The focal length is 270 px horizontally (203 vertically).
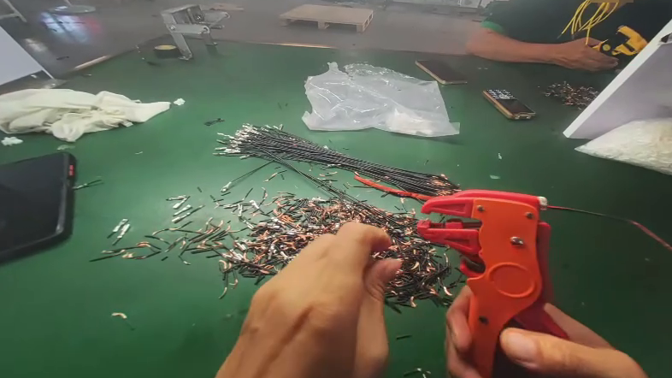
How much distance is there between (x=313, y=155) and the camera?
1.263 feet

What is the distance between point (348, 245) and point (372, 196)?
0.204m

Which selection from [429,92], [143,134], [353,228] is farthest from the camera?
[429,92]

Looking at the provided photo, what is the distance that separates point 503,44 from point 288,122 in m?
0.661

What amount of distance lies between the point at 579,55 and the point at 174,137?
2.756 feet

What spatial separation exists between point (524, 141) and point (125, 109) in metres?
0.642

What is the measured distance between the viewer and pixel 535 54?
0.539 meters

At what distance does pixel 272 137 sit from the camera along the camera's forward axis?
1.361 ft

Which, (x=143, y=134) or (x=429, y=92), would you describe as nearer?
(x=143, y=134)

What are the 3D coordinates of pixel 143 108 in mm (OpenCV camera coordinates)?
(-314, -179, 469)

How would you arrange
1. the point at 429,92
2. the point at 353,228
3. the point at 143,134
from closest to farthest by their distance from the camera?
the point at 353,228
the point at 143,134
the point at 429,92

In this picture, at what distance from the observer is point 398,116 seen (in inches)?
15.55

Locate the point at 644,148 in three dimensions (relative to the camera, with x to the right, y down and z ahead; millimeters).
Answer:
(429, -67, 312)

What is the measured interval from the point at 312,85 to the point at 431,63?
1.408 feet

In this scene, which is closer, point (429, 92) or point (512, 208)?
point (512, 208)

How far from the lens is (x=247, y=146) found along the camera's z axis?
403 mm

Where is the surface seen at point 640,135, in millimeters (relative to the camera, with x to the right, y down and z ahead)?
(430, -92, 312)

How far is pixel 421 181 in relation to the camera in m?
0.345

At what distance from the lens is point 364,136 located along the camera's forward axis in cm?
42.3

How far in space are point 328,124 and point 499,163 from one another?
275 millimetres

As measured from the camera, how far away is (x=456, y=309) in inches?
7.17

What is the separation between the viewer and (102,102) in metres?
0.436
